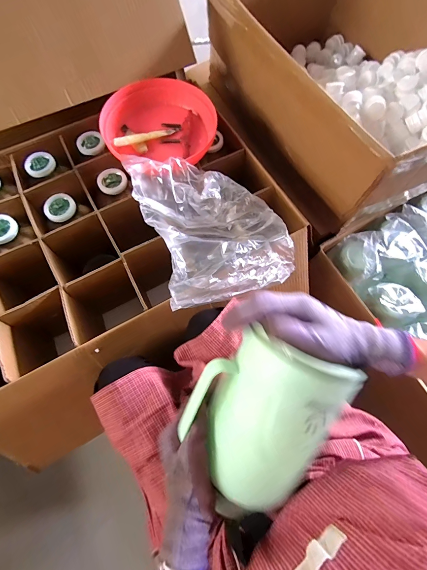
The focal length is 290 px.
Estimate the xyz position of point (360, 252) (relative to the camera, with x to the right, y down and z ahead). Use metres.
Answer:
(0.336, -0.073, 0.664)

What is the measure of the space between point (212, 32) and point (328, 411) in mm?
836

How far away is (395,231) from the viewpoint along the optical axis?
0.69 metres

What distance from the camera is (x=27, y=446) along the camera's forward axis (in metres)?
0.47

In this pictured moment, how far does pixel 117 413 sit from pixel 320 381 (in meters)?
0.27

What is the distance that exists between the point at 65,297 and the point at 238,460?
36.4cm

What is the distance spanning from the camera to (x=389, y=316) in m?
0.62

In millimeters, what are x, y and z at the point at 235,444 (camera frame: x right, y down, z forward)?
(23, 163, 294)

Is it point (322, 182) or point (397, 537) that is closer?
point (397, 537)

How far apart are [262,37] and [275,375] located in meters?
0.62

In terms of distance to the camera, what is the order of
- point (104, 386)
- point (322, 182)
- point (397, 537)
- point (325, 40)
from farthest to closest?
point (325, 40), point (322, 182), point (104, 386), point (397, 537)

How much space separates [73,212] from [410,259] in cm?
73.0

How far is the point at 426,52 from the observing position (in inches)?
23.76

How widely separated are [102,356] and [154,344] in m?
0.09

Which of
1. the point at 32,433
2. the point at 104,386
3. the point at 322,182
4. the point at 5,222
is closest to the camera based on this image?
the point at 104,386

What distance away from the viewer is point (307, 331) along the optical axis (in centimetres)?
26.9

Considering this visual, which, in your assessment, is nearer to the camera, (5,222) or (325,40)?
(5,222)

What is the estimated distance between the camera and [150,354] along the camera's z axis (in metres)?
0.51

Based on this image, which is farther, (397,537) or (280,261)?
(280,261)

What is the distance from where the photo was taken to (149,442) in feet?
1.23

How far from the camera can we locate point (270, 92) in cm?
59.4

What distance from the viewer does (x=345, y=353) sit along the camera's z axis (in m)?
0.28

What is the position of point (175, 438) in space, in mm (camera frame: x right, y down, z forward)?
(-41, 166, 312)
